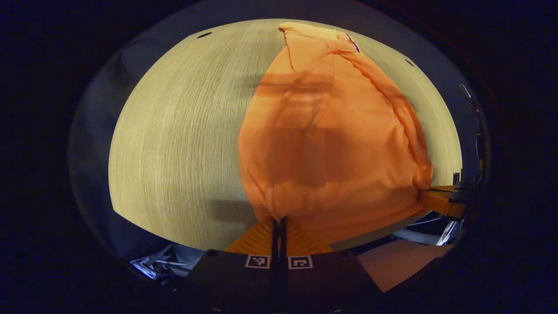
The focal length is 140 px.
Operator: The spot at (260, 66) or the spot at (229, 257): which one is farther away from the camera? Answer in a sentence.
Robot: Of the spot at (260, 66) and the spot at (229, 257), the one sitting further away is the spot at (260, 66).
Operator: Depth estimate for the spot at (220, 125), please. Answer in a sentence.
Robot: From the viewpoint of this photo, the spot at (220, 125) is 15.7 cm away.
Operator: Give me the range from the camera to the spot at (214, 92). Answer in a sentence.
Robot: Along the camera's viewing axis, the spot at (214, 92) is 16.5 cm out.
